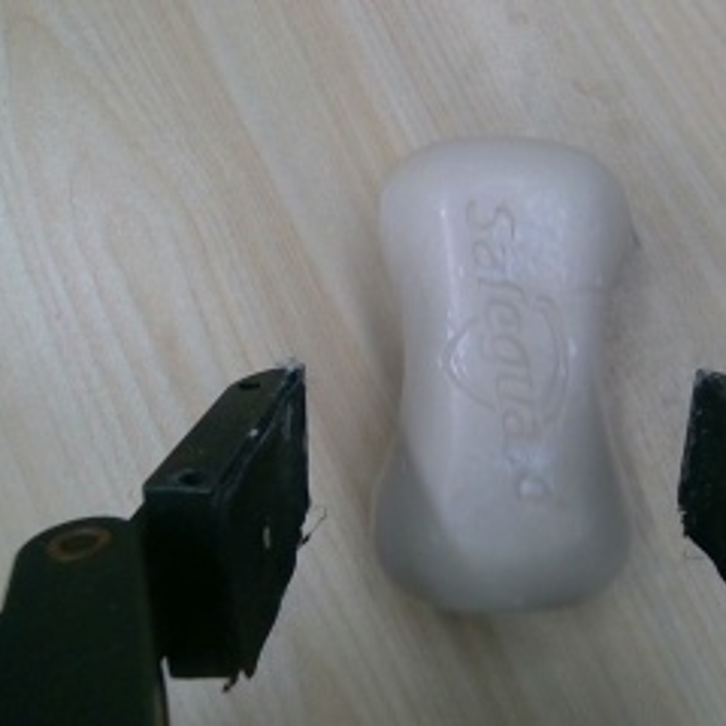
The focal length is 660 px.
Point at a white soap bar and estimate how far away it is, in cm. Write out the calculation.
Position in the image: (500, 527)
Edges: (499, 610), (504, 141)
Apparent span = √((504 − 499)² + (610 − 141)²) = 469 px
Physical span ≈ 8.6 cm
Depth = focal length × physical span / apparent span = 660 × 8.6 / 469 = 12.1 cm
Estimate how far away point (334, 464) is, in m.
0.15
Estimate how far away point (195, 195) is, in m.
0.15
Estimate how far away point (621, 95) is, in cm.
15.7
